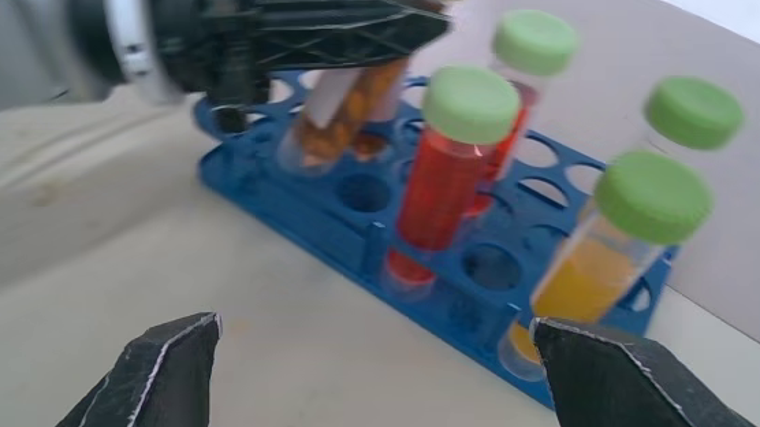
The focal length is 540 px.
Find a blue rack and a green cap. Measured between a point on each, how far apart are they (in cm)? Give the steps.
Blue rack: at (338, 214), depth ≈ 26.0 cm
Green cap: at (688, 108), depth ≈ 20.6 cm
Difference across the image ≈ 14.0 cm
Depth difference = 26.0 − 20.6 = 5.4 cm
Distance = √(difference across the image² + depth difference²) = √(14.0² + 5.4²) = 15.0 cm
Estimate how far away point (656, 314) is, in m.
0.300
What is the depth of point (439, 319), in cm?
26.7
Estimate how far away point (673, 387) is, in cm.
6.8
